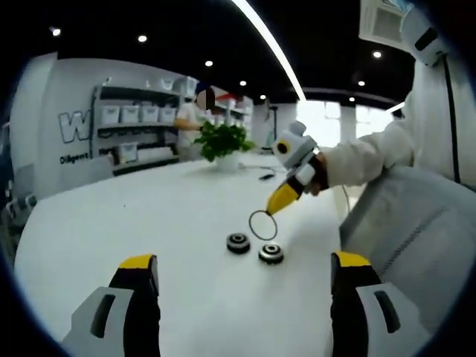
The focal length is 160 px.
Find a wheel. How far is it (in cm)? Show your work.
Pixel: (238, 242)
Edges: (226, 243), (250, 243)
Apparent size = 250 - 226 = 24 px
Actual size ~ 4.1 cm
Distance = focal length * actual size / apparent size = 160 * 4.1 / 24 = 27.3 cm
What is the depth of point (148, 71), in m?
2.04
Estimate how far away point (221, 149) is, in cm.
87.6
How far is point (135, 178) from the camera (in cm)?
76.6
